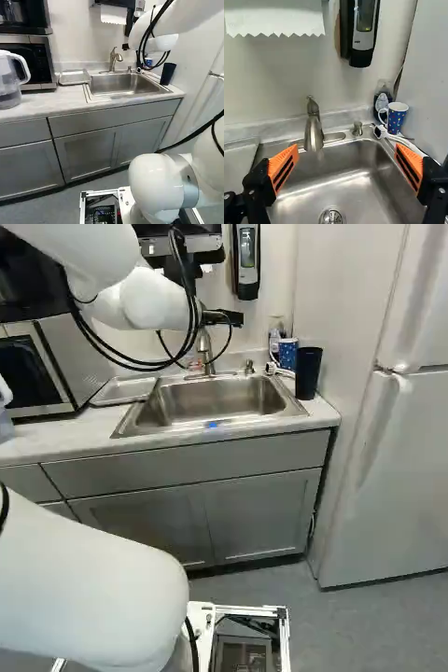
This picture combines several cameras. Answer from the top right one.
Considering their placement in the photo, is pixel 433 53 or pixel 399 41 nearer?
pixel 433 53

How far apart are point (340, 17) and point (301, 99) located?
0.35 metres

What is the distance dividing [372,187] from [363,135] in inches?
9.87

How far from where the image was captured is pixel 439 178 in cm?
9.8

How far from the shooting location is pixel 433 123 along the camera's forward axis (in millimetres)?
415

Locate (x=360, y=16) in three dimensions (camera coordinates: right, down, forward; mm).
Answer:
(78, -300, 392)

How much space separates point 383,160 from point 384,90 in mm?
327

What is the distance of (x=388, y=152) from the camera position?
1.619ft

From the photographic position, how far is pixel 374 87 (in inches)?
24.80

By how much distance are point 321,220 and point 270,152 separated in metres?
0.35

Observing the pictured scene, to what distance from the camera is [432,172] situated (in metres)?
0.10

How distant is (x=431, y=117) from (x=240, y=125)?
2.539ft

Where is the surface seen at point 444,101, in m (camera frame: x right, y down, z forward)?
(0.353, -0.033, 0.371)

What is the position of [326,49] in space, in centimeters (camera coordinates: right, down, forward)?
(-3.4, -24.9, 50.3)

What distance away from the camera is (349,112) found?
64.3 cm

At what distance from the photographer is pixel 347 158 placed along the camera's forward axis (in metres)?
0.59

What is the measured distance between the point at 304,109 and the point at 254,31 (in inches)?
14.33

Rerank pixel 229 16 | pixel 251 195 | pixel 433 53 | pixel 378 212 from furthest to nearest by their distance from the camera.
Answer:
pixel 378 212, pixel 433 53, pixel 229 16, pixel 251 195

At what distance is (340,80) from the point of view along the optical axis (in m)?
0.57

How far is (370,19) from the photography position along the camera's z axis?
1.315 ft

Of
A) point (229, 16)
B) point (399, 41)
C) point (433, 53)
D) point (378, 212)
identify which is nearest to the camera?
point (229, 16)

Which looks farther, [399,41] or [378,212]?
[399,41]
